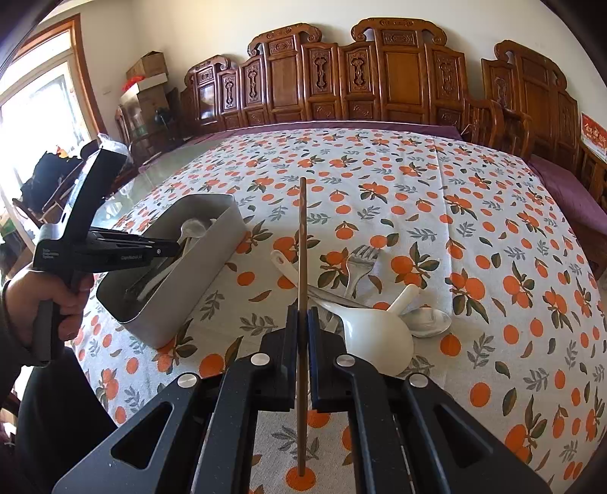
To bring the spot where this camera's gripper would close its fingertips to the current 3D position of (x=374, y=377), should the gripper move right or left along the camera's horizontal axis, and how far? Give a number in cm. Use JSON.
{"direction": "right", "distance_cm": 2.4}

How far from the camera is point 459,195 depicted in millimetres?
304

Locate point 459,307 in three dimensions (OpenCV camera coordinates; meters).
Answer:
(0.150, 0.048, 0.182)

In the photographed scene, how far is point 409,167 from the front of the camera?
15.15 inches

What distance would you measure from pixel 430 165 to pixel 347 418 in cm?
44.2

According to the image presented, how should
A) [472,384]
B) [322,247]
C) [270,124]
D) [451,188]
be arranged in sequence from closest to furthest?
[472,384]
[322,247]
[451,188]
[270,124]

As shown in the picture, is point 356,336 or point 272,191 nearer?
point 356,336

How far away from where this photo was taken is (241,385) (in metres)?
0.07

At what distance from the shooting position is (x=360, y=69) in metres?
0.94

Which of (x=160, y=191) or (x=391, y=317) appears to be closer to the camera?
(x=391, y=317)

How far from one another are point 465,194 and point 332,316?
301mm

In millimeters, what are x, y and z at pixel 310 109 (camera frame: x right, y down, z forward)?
(47, -869, 1192)

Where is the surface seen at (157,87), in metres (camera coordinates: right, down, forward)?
(-1.253, -1.461, 1.332)

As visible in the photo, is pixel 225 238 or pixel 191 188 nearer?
pixel 225 238

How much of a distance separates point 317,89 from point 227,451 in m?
1.47

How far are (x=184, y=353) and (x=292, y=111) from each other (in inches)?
56.66

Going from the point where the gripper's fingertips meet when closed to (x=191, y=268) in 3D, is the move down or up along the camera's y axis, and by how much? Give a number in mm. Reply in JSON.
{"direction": "up", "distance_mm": 24}

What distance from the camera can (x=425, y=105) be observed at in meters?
0.90

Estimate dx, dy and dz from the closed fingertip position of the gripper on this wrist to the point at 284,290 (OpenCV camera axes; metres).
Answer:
(-0.019, -0.002, 0.106)

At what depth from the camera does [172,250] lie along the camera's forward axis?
0.25 m

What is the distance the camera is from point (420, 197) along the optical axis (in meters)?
0.31

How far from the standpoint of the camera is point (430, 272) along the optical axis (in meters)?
0.22

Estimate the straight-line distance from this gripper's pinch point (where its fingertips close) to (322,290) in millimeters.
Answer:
99

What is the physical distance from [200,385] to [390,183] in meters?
0.37

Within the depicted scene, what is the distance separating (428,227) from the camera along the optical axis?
0.26 metres

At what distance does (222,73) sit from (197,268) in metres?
1.76

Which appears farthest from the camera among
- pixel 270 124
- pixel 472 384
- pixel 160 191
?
pixel 270 124
